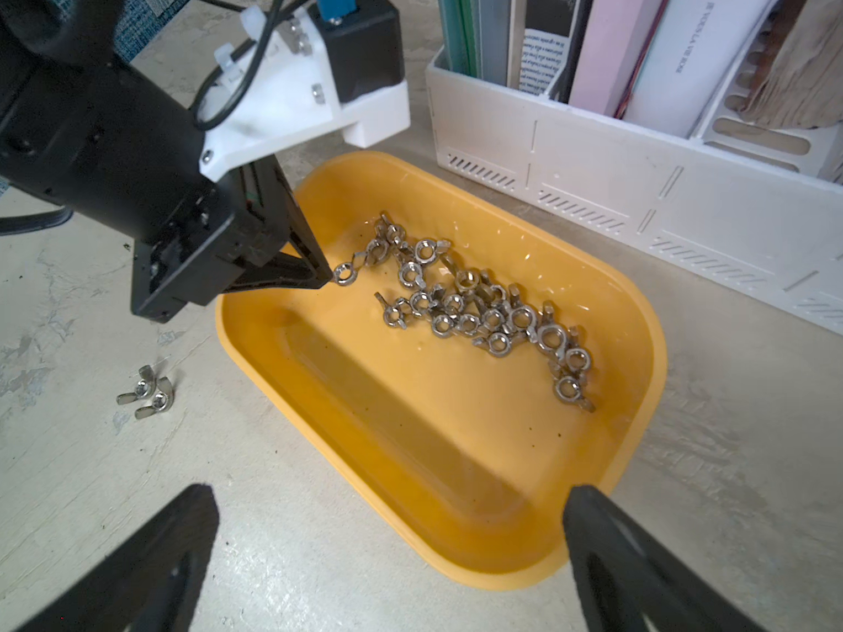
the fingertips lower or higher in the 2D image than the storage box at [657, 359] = Lower.
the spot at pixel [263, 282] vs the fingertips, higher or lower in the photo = Higher.
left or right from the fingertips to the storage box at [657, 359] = Right.
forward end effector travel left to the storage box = 3.3 inches.
